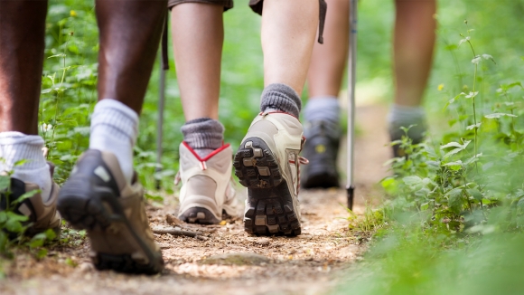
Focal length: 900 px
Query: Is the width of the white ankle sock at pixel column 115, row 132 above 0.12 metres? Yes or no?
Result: No.
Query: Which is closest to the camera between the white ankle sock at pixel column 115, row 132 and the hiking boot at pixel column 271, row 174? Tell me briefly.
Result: The white ankle sock, by the look of it.
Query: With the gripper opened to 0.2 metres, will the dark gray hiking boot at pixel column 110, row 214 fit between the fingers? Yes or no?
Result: Yes.
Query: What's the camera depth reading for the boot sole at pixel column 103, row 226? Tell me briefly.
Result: Somewhere near 1.5 metres.
